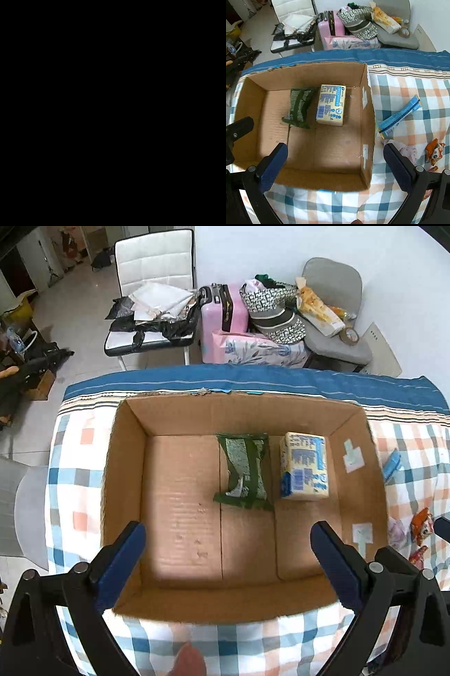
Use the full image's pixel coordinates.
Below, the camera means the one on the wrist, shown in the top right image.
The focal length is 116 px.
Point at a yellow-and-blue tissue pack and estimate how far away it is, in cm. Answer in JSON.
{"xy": [331, 104], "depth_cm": 25.9}
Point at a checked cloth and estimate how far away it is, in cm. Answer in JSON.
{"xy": [420, 88], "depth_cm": 29.5}
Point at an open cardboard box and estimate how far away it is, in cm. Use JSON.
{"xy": [369, 115], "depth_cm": 21.6}
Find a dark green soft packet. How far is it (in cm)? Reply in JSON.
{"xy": [300, 106], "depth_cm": 26.8}
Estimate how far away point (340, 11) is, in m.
0.697
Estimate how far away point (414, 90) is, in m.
0.297
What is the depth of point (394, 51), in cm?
34.4
